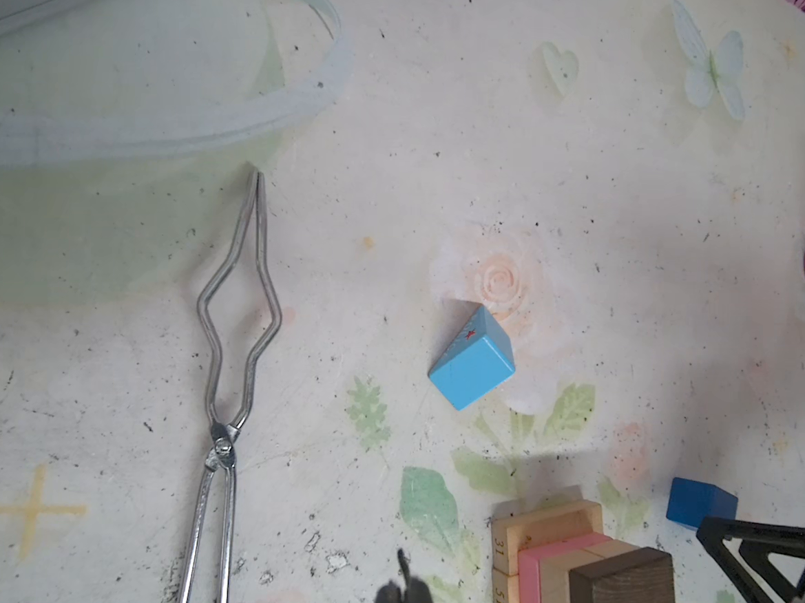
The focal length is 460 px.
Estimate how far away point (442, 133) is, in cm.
27.1
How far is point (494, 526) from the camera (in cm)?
26.6
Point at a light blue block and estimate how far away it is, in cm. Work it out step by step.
Location: (474, 365)
Edges: (454, 339), (495, 386)
Size in pixels = √((495 - 454)² + (386 - 339)²) = 62 px
Actual size ≈ 3.3 cm
Depth = focal length × actual size / size in pixels = 460 × 3.3 / 62 = 24.5 cm
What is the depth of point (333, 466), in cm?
22.9
